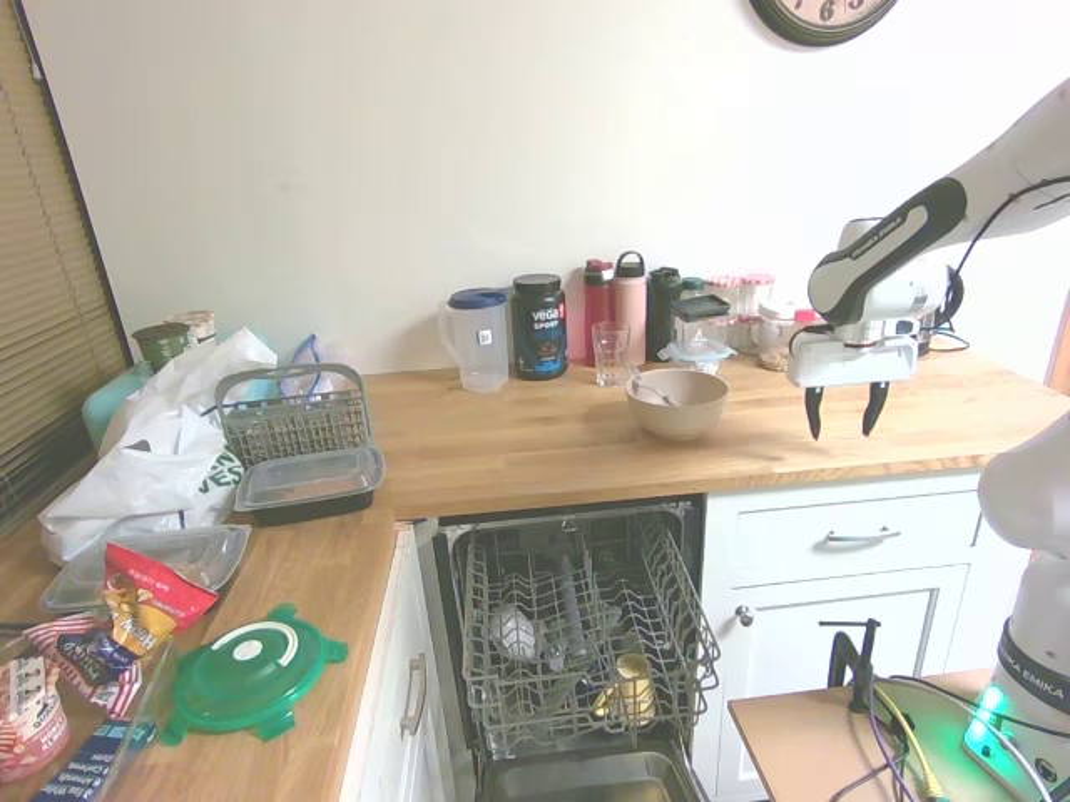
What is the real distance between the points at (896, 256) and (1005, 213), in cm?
11.3
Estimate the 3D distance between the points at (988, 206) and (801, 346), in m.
0.350
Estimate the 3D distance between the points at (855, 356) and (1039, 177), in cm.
40.8
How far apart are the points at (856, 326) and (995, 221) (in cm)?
29.5
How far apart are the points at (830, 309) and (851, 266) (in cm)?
6.5
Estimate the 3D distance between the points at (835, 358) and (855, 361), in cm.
3.3
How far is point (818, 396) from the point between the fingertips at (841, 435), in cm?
9.4
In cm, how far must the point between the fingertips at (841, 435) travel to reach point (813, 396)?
9.9
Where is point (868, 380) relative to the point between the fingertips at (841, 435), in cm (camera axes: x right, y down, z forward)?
1.8, -8.9, -5.2
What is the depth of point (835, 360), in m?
1.032
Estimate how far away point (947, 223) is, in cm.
72.5
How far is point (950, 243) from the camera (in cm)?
74.8
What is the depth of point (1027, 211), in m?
0.685
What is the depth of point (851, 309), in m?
0.866
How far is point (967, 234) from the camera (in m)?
0.730
